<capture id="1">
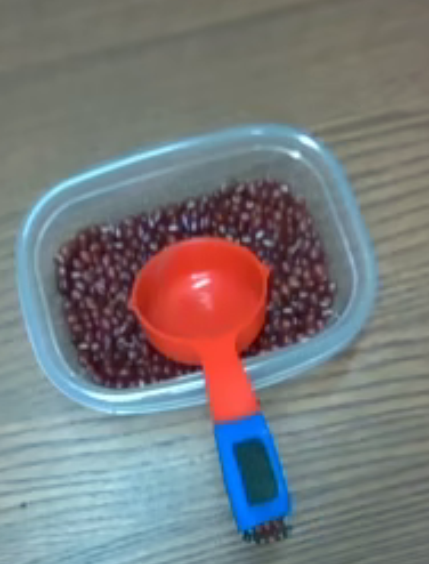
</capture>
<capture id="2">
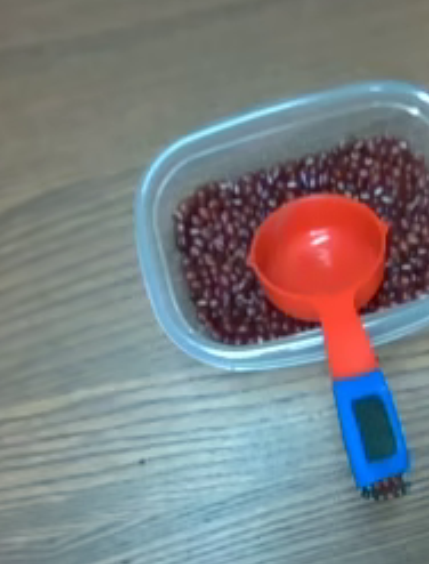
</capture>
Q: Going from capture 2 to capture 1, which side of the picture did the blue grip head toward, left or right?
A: left
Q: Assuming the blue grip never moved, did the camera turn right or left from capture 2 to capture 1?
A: right
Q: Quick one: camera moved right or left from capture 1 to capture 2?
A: left
